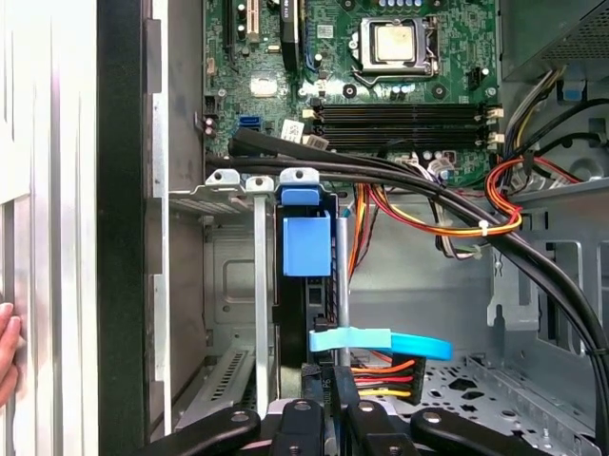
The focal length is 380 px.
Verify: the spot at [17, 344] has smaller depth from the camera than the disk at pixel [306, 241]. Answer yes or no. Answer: No
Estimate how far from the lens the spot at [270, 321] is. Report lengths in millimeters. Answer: The depth is 173 millimeters.
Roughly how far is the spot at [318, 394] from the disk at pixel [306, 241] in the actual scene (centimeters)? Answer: Roughly 6.9 centimeters.
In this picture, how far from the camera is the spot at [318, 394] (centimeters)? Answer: That's 16.7 centimeters.
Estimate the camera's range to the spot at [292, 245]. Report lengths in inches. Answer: I'd estimate 6.5 inches.
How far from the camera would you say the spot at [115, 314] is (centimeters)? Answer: 14.8 centimeters, roughly.
